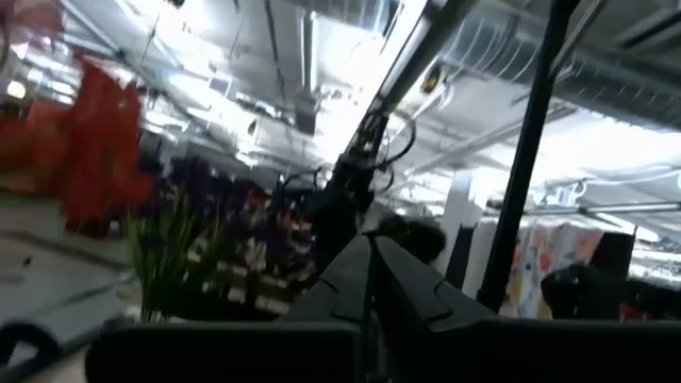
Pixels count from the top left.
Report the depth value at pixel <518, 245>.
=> 11.5 ft
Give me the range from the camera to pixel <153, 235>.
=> 1.4 ft
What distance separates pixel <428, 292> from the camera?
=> 0.2 ft
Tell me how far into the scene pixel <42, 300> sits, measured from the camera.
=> 8.8 ft
